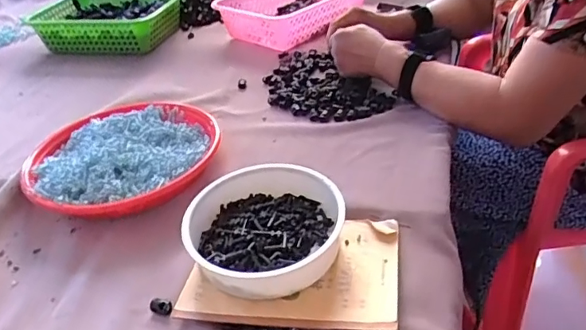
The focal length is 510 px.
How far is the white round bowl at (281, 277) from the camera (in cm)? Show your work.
Opposite edges: (181, 224), (344, 224)
Physical size ≈ 17.0 cm
Size in the image = 344 − 181 = 163 px
Distance = focal length × physical size / size in the image = 510 × 17.0 / 163 = 53.2 cm
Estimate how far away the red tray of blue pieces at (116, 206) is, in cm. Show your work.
Opposite edges: (23, 194), (220, 128)
Physical size ≈ 27.8 cm
Size in the image = √((220 − 23)² + (194 − 128)²) = 208 px
Distance = focal length × physical size / size in the image = 510 × 27.8 / 208 = 68.2 cm
